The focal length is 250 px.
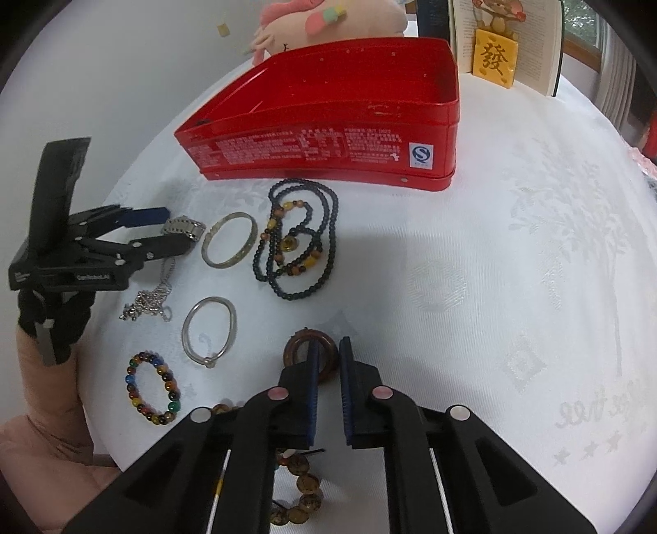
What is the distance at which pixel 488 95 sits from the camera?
206 millimetres

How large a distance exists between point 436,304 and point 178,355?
17.1cm

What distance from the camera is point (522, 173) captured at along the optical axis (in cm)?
14.5

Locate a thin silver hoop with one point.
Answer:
[231, 324]

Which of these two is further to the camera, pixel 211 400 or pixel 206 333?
pixel 206 333

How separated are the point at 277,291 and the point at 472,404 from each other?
4.94 inches

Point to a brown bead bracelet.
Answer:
(299, 493)

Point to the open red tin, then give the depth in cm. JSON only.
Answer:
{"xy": [328, 143], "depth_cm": 15.1}

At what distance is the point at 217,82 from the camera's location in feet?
1.680

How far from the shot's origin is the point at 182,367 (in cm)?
14.6

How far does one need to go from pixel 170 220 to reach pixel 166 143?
0.995 ft

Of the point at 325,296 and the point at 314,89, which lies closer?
the point at 325,296

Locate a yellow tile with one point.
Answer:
(495, 57)

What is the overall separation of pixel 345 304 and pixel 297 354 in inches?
1.46

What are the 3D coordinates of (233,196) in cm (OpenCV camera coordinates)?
(-8.6, -7.5, 20.8)

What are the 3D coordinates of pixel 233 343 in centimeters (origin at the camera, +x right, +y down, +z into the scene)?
(-5.8, 3.9, 14.4)

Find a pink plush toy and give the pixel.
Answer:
(328, 20)

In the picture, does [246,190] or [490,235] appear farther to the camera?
[246,190]

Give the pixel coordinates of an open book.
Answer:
(534, 41)

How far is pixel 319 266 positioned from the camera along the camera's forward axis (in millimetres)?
152

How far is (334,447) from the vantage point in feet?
0.344

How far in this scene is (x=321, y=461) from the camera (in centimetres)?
10.2

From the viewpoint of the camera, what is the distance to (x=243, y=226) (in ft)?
0.609
